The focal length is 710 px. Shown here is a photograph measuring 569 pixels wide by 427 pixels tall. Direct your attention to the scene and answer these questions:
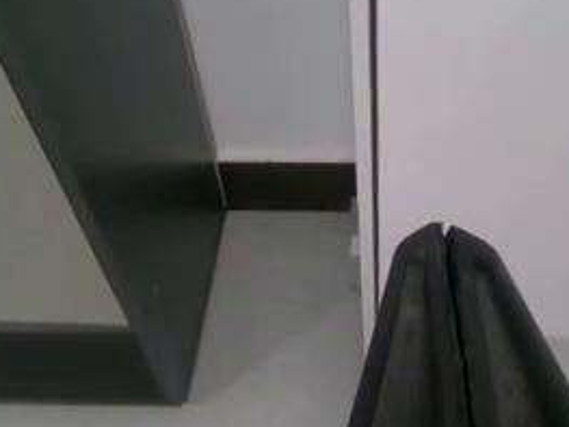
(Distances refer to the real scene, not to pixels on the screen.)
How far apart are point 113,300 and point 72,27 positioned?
0.730 ft

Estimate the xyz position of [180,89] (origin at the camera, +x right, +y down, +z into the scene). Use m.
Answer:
(-0.101, -0.121, 0.742)

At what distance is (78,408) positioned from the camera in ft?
2.513

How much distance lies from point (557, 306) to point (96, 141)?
389 mm

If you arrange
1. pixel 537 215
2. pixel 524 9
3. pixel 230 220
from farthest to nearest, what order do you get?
pixel 230 220
pixel 537 215
pixel 524 9

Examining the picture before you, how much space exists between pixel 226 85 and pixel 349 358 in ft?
1.092

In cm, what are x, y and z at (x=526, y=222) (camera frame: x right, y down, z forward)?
(17.8, 0.6, 50.6)

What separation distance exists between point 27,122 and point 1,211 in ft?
0.311

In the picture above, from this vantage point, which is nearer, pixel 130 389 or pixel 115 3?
pixel 115 3

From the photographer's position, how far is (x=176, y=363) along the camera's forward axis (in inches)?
28.49

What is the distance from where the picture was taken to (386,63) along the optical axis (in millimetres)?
425

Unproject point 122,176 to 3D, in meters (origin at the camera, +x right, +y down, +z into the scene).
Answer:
(-0.127, -0.027, 0.595)

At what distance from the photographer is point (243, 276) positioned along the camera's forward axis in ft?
2.807

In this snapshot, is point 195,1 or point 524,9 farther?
point 195,1

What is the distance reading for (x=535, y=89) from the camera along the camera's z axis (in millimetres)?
426

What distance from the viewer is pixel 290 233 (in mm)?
889

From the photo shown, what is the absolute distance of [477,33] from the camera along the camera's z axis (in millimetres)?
404

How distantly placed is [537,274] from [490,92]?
185mm

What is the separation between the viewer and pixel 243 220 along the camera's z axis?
90.9 centimetres

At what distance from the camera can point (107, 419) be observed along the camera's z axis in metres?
0.755

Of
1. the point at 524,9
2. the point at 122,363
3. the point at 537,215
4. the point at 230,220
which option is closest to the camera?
the point at 524,9

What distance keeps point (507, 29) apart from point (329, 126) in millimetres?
442

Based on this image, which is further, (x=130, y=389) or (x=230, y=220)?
(x=230, y=220)
